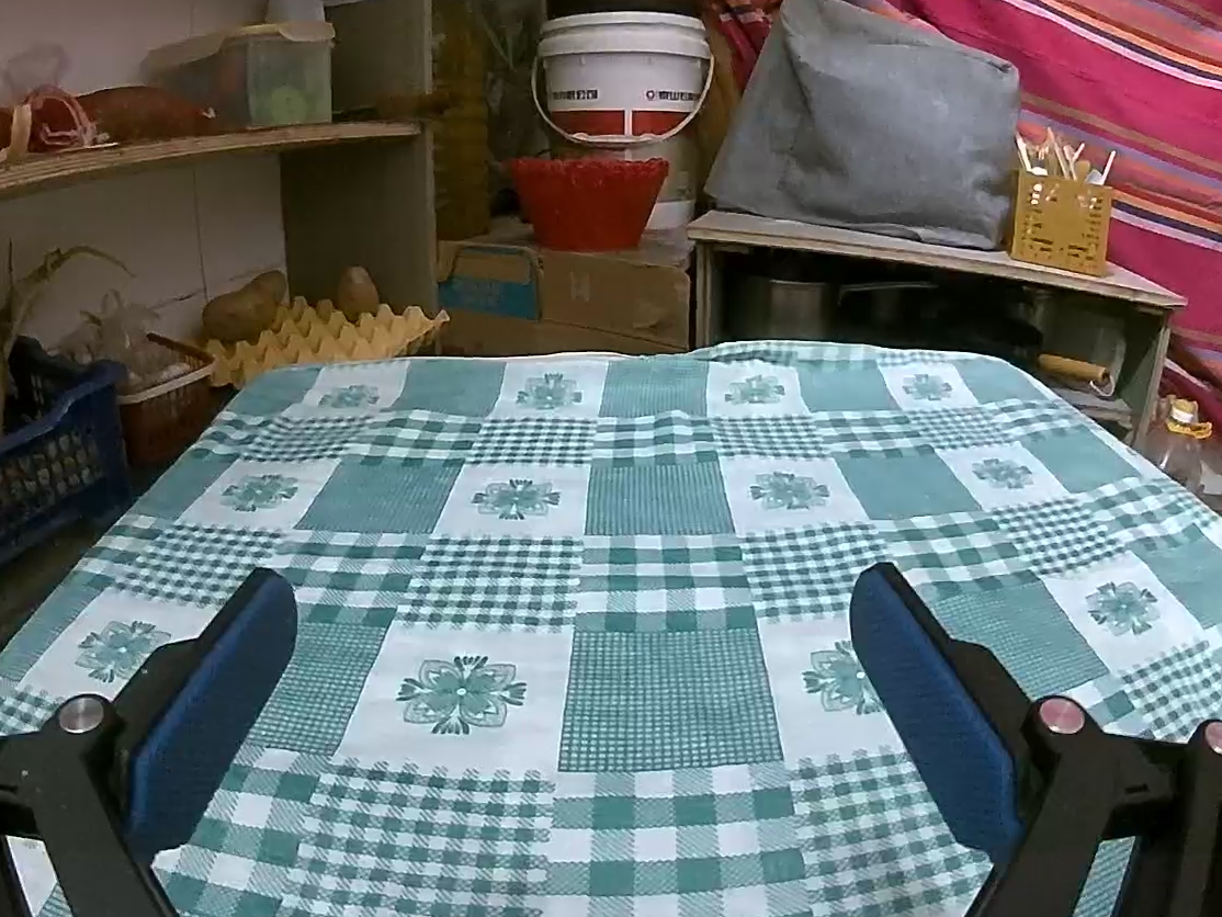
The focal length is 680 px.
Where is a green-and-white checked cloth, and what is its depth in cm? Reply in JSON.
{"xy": [572, 817], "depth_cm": 18.5}
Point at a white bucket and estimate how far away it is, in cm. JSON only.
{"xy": [626, 79], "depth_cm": 100.4}
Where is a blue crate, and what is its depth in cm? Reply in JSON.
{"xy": [54, 421], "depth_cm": 38.4}
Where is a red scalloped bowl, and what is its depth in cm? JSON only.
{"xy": [584, 203], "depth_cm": 89.1}
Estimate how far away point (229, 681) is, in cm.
7.9
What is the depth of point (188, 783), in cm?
6.3
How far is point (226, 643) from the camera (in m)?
0.081
